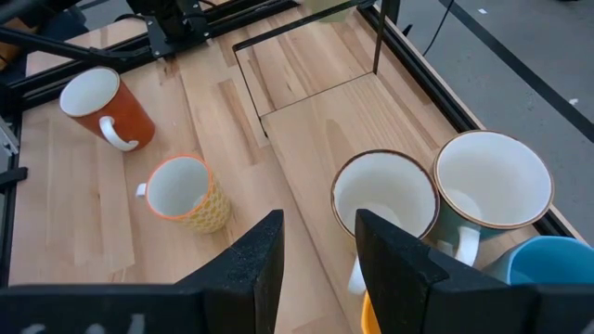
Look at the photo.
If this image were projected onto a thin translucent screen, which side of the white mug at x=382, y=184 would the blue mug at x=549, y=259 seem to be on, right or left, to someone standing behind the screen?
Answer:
left
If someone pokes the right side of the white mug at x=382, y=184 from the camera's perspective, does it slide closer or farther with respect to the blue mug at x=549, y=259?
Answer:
farther
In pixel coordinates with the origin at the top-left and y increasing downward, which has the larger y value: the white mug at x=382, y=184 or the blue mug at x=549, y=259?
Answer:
the blue mug
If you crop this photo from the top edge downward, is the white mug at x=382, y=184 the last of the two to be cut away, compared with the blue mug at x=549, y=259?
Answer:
no
